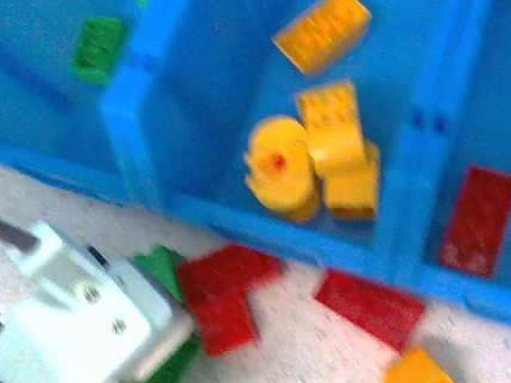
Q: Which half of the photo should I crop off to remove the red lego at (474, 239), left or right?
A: right
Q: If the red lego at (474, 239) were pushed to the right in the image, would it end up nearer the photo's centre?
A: no
